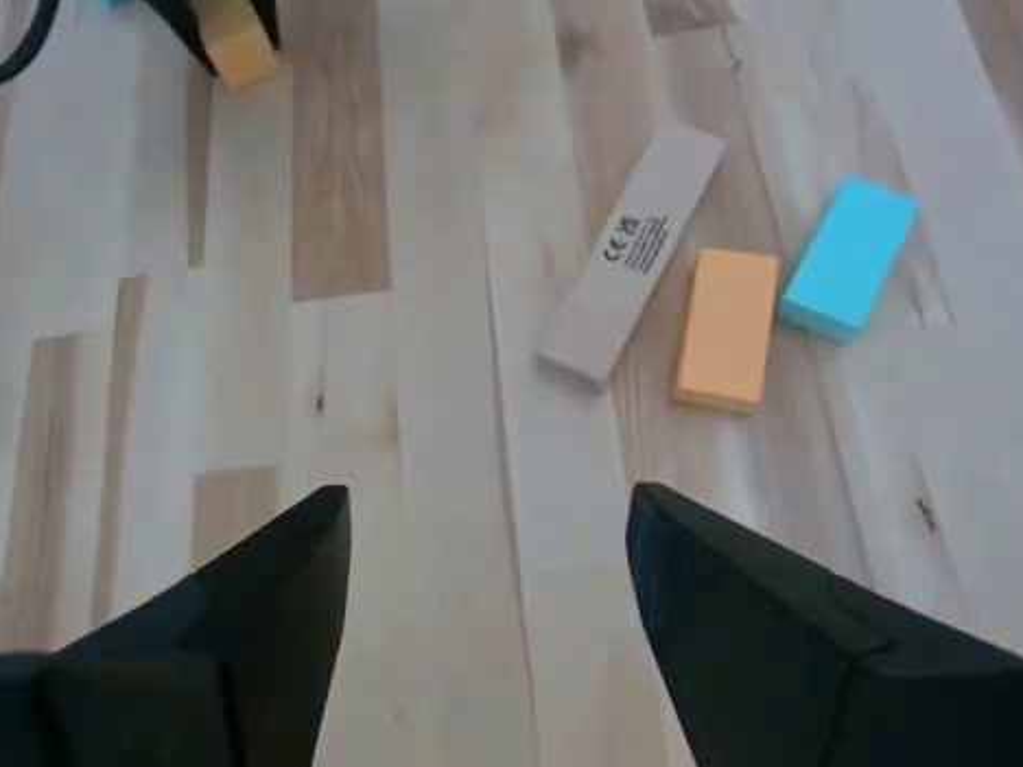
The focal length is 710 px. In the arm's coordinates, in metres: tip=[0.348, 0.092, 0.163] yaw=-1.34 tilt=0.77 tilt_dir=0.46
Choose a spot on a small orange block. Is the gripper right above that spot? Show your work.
Small orange block: pixel (733, 278)
Where the gripper would land: (548, 618)
Error right in the picture: about 0.080 m
Error up in the picture: about 0.124 m
Picture right, in the arm's axes = (cos(yaw), sin(yaw)) = (cos(-1.34), sin(-1.34)) = (0.229, -0.973)
Picture up, in the arm's axes = (-sin(yaw), cos(yaw)) = (0.973, 0.229)
Move = error right * picture right + error up * picture up = 0.080 * (0.229, -0.973) + 0.124 * (0.973, 0.229) = (0.139, -0.049) m
Goal = tip + move = (0.348, 0.092) + (0.139, -0.049) = (0.487, 0.043) m
Length of the move = sqrt(0.139^2 + (-0.049)^2) = 0.147 m
Lined up (within 0.02 m)? 0.147 >= 0.02, so no
